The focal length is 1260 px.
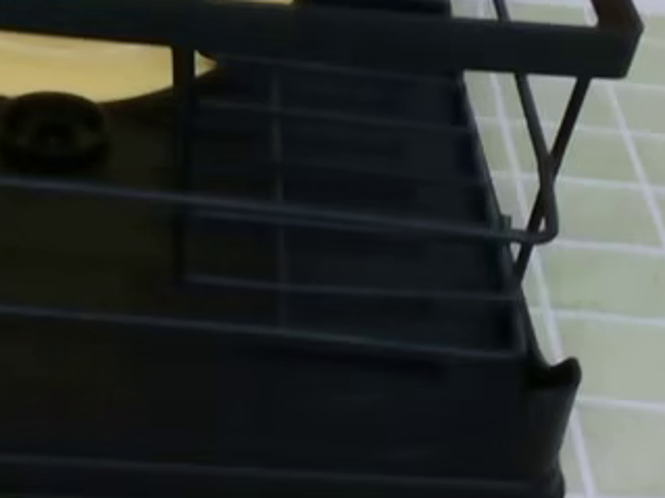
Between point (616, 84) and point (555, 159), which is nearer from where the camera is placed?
point (555, 159)

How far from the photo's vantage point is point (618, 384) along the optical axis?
0.37 metres

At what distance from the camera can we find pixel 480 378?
1.107 ft

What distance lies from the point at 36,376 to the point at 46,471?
0.03m

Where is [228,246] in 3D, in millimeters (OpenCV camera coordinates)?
(-31, -1, 373)

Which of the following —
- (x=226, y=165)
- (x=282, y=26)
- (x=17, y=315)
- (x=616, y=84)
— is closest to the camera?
(x=282, y=26)

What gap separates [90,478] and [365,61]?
0.12 meters

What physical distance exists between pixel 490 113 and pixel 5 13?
10.31 inches

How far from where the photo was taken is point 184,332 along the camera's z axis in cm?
33.7

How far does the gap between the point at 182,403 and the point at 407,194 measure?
120 millimetres

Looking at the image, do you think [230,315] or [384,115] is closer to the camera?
[230,315]

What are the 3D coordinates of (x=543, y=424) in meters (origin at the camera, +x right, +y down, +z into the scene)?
(0.051, 0.043, 0.310)

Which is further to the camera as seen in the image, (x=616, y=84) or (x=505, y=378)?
(x=616, y=84)

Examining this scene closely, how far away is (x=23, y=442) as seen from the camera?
0.30m

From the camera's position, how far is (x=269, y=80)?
44.8cm

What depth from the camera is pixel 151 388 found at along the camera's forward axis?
324 mm

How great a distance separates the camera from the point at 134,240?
369 mm

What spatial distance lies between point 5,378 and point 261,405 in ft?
0.22

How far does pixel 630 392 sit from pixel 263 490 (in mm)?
122

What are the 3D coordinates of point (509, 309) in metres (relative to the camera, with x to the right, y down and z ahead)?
(0.049, 0.017, 0.354)

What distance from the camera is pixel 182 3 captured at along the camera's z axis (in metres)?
0.26

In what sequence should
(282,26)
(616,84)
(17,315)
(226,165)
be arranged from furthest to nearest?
(616,84), (226,165), (17,315), (282,26)

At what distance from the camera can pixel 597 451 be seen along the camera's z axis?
350mm
